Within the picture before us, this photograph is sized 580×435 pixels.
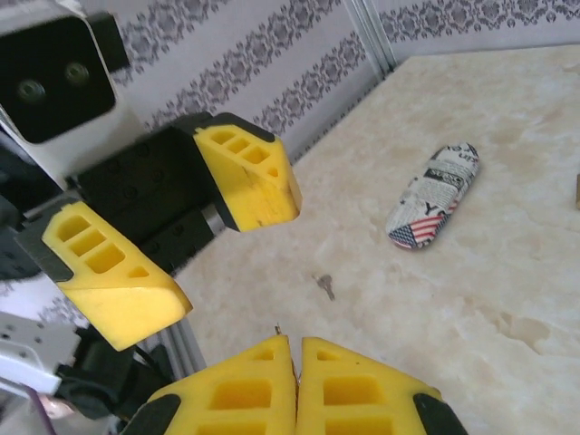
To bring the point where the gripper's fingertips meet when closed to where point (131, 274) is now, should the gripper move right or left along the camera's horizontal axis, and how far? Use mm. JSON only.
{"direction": "left", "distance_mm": 53}

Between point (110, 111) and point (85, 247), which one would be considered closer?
point (85, 247)

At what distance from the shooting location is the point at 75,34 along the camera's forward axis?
136 mm

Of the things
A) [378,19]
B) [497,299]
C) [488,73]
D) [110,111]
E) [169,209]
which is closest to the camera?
[110,111]

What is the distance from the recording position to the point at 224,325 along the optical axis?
0.527 m

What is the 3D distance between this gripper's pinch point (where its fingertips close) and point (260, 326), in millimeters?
408

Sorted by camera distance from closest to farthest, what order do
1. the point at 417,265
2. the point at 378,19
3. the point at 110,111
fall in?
1. the point at 110,111
2. the point at 417,265
3. the point at 378,19

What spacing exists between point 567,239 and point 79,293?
0.404 m

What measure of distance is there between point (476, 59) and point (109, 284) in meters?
0.722

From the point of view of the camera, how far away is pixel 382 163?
0.580 metres

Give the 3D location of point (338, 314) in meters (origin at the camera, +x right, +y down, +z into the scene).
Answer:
(0.058, 0.111, 0.428)

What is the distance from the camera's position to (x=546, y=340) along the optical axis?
0.966ft

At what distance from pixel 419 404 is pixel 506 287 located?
1.108 ft

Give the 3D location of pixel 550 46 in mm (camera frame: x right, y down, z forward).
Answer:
(404, -271, 547)

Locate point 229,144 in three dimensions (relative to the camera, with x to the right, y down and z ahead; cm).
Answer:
(-2.7, -3.5, 16.2)

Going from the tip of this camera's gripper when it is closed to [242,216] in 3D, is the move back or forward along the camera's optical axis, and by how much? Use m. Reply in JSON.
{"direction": "forward", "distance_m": 0.090}

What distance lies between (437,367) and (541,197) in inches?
8.65

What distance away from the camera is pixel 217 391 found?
0.222 ft

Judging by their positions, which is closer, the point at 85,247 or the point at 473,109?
the point at 85,247

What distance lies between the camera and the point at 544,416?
26.4 cm

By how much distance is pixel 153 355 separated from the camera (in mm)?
554

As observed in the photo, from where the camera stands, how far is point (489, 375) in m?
0.300

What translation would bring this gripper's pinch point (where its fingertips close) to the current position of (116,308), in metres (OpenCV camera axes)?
(-0.057, -0.007, 0.022)

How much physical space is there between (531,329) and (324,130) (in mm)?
634

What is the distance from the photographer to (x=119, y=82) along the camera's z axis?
2.032 ft

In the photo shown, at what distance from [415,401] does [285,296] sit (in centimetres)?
44.4

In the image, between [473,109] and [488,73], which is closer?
[473,109]
